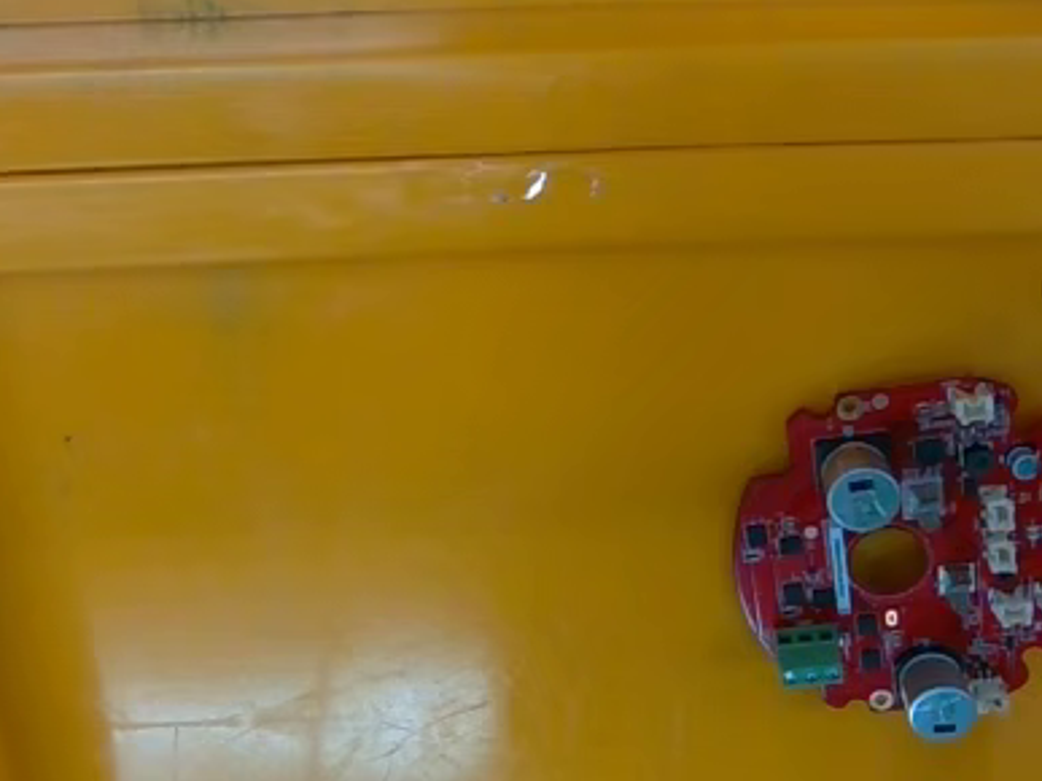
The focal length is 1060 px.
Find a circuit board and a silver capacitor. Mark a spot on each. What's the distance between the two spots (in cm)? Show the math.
Circuit board: pixel (986, 539), depth ≈ 24.9 cm
Silver capacitor: pixel (857, 486), depth ≈ 23.4 cm
Offset in the image plane ≈ 3.8 cm
Depth offset = 24.9 - 23.4 = 1.5 cm
Total distance = √(offset in the image plane² + depth offset²) = √(3.8² + 1.5²) = 4.1 cm
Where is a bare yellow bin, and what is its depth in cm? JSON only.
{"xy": [378, 187], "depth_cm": 16.4}
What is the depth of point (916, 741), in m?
0.290
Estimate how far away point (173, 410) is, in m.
0.245
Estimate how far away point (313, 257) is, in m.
0.170
